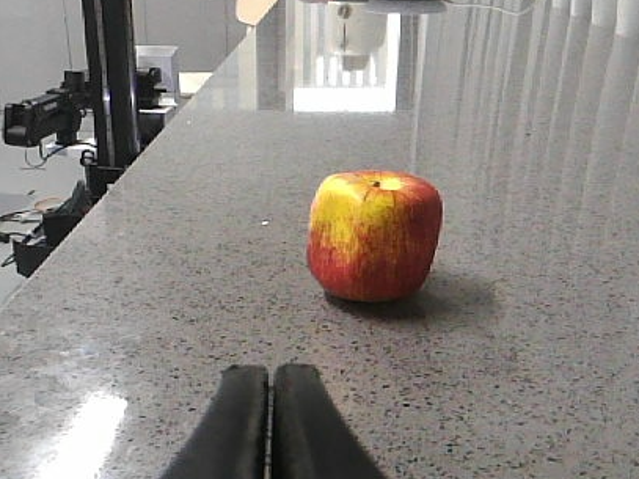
Input: Estimate the distance from the camera to the spot at pixel (609, 231).
[A] 31.2 cm
[B] 18.3 cm
[C] 10.7 cm
[D] 53.2 cm
Output: [D] 53.2 cm
Input: How far is the spot at pixel (628, 187) from the spot at pixel (492, 274)?
[A] 22.2 cm
[B] 14.3 cm
Output: [A] 22.2 cm
Input: Of the spot at pixel (175, 344) and the spot at pixel (628, 187), which lies nearer to the camera?
[A] the spot at pixel (628, 187)
[B] the spot at pixel (175, 344)
Output: [B] the spot at pixel (175, 344)
Input: The apple near (372, 237) is how far from the camera?
[A] 22.6 cm
[B] 13.2 cm
[C] 38.8 cm
[D] 7.7 cm
Output: [C] 38.8 cm
Input: Let me know the depth of the spot at pixel (518, 478).
[A] 10.1 cm
[B] 49.7 cm
[C] 29.2 cm
[D] 17.2 cm
Output: [C] 29.2 cm
